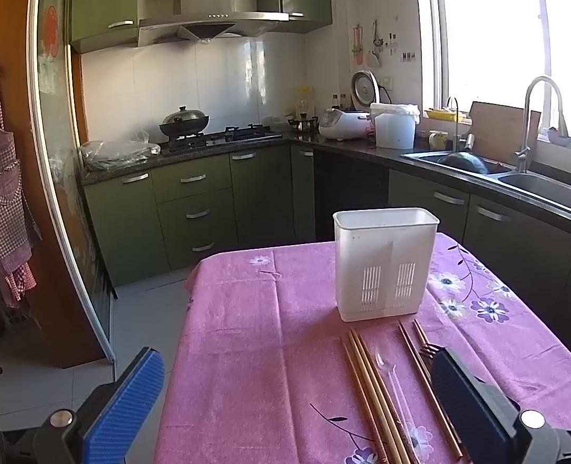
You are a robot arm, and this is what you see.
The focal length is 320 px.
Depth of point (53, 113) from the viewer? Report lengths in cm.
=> 115.8 centimetres
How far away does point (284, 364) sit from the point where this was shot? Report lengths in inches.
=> 15.9 inches
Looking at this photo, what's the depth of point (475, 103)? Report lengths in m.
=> 1.337 metres
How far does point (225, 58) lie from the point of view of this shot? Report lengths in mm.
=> 2154 millimetres
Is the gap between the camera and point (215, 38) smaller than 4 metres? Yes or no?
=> yes
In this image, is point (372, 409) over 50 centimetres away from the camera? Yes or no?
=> no
